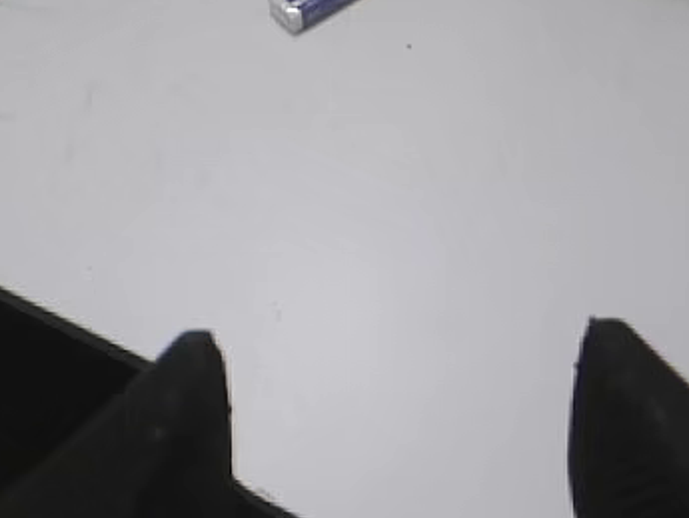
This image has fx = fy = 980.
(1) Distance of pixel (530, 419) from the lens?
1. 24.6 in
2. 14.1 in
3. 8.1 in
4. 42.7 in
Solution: 2
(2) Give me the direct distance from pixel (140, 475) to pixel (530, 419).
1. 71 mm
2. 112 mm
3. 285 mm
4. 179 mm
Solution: 3
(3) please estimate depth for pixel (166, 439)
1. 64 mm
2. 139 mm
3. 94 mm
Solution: 3
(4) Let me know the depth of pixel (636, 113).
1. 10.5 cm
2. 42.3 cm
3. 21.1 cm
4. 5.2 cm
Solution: 2
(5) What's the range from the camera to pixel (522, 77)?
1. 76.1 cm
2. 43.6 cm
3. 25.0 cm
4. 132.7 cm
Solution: 2
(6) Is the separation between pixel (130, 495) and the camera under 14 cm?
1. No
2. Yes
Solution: 2
